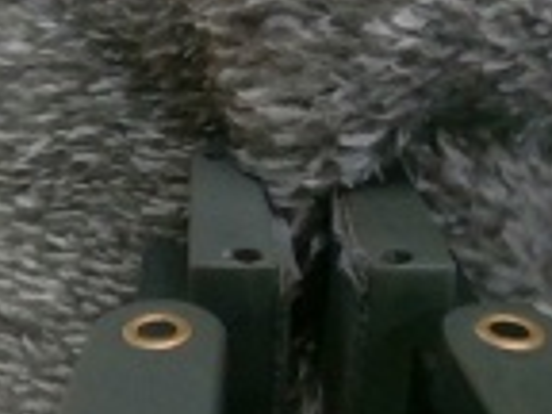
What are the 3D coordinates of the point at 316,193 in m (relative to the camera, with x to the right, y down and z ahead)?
(0.005, -0.002, 0.100)

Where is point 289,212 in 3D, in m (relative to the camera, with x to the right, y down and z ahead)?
(0.001, 0.001, 0.100)

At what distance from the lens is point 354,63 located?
9.7 centimetres

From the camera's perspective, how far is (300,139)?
99mm

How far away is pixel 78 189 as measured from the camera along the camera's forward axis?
4.50 inches

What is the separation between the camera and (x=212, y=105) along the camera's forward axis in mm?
111

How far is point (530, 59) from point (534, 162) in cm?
1.5

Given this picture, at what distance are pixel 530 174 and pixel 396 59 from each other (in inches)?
1.00

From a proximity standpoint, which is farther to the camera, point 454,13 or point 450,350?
point 454,13

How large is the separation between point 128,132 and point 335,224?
3.6cm

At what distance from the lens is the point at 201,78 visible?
0.111 meters

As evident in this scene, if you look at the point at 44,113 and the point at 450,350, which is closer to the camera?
the point at 450,350

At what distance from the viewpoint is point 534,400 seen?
69 mm

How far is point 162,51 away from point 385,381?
0.054m

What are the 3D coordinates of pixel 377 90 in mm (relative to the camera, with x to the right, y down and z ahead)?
(12, -14, 98)

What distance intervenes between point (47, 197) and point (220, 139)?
0.025m

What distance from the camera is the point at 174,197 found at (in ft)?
0.377

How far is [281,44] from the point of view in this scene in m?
0.098

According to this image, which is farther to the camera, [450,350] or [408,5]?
[408,5]

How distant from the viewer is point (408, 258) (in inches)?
3.42
